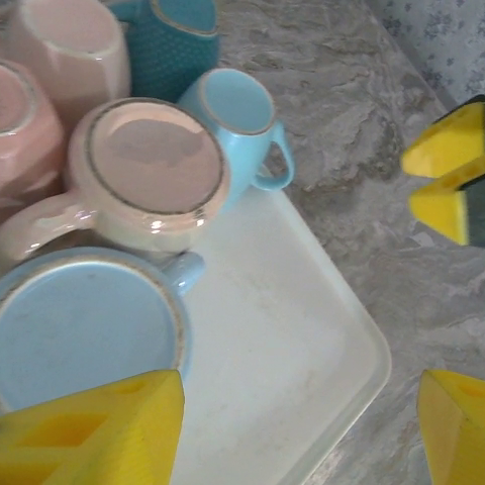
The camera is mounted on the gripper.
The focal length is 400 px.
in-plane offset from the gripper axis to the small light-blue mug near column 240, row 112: Left: 4.1 centimeters, up: 3.6 centimeters.
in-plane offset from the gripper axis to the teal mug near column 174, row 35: Left: 8.8 centimeters, up: 8.4 centimeters.
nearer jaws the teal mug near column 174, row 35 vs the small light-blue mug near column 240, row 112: The small light-blue mug.
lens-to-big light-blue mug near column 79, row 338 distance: 19.2 centimeters.
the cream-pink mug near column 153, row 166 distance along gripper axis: 13.7 centimeters.
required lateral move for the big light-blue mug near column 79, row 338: Left.
